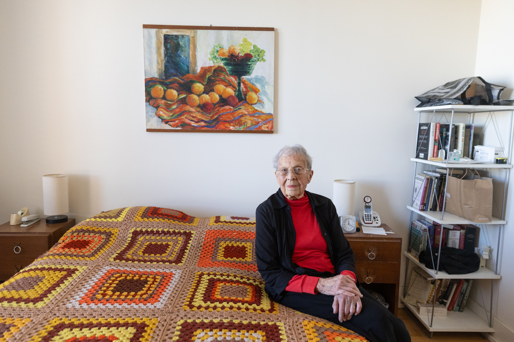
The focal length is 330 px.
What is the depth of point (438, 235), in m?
2.51
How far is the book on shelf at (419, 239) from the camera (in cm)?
256.4
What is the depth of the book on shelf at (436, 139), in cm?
235.0
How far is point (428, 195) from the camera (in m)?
2.46
